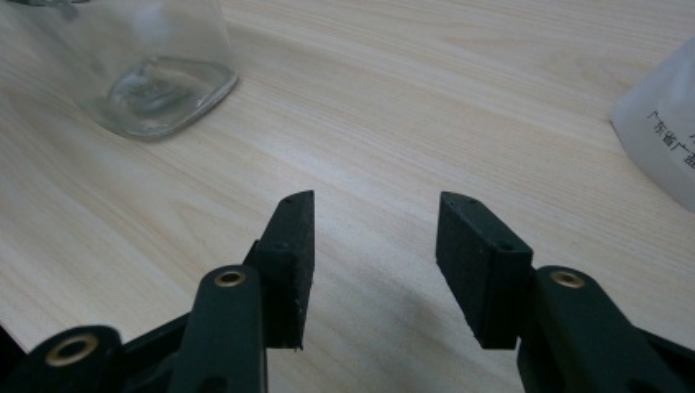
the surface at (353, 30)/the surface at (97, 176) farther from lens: the surface at (353, 30)
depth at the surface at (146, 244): 13 cm
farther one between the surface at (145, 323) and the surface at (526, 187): the surface at (526, 187)
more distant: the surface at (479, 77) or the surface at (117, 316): the surface at (479, 77)
